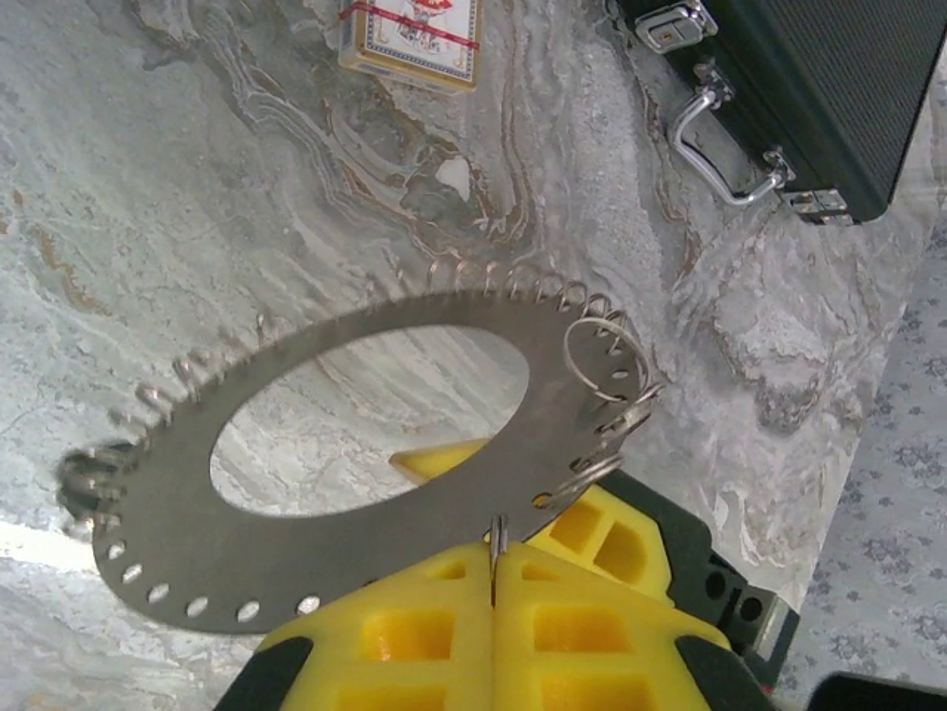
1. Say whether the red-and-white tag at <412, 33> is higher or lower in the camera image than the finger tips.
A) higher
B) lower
A)
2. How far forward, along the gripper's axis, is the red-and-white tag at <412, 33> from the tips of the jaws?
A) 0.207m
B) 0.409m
A)
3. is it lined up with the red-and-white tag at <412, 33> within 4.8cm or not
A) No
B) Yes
A)
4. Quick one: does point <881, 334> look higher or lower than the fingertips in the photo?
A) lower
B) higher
B)
